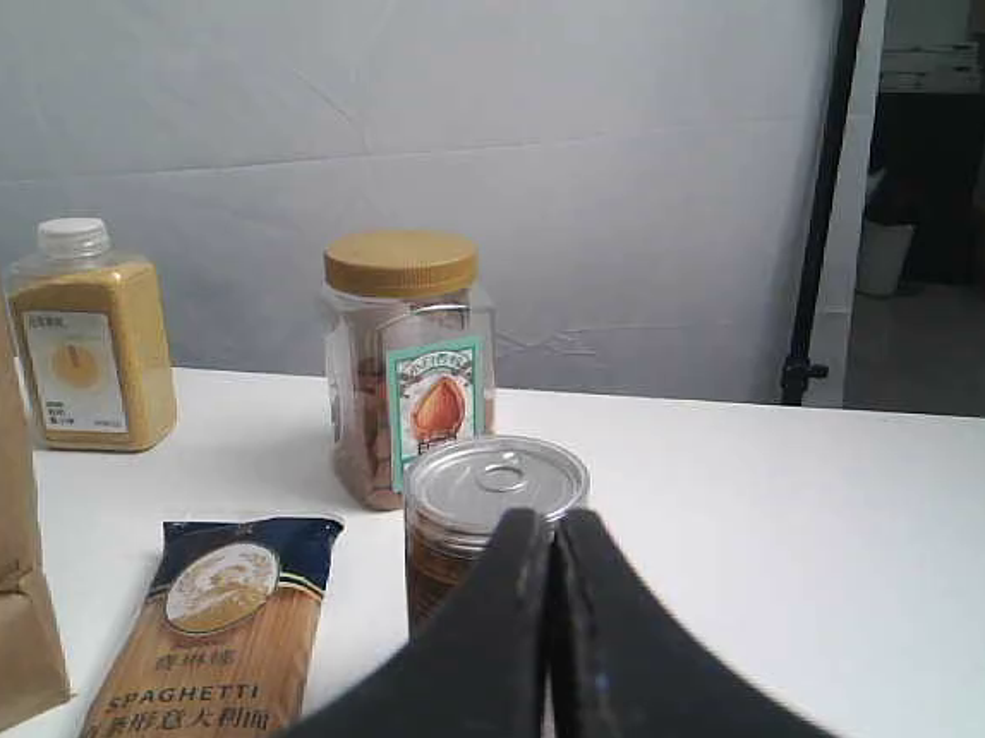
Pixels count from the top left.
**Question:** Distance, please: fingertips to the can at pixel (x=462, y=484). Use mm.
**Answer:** The gap is 223 millimetres.

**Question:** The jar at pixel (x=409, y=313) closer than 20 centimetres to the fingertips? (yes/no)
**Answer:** no

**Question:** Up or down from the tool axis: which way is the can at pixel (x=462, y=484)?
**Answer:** To aim directly at the can at pixel (x=462, y=484), the end effector must shift, in its own frame, down.

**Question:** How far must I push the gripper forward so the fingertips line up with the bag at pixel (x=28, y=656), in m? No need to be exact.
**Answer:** About 0.20 metres, forward only.

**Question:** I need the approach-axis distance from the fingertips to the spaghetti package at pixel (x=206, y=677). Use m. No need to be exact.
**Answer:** Approx. 0.20 metres.

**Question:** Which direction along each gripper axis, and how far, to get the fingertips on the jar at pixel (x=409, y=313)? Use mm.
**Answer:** It's 74 millimetres to the left, 65 millimetres down and 381 millimetres forward in the gripper's frame.

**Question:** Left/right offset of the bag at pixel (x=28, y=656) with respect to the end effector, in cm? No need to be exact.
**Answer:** 22 centimetres to the left, approximately.

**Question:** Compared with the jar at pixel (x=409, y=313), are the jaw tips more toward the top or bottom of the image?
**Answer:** The jaw tips are closer to the bottom edge than the jar at pixel (x=409, y=313).

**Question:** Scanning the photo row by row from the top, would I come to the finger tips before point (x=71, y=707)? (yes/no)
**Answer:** Yes.

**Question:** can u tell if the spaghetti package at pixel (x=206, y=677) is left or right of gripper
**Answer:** Pretty sure it's left.

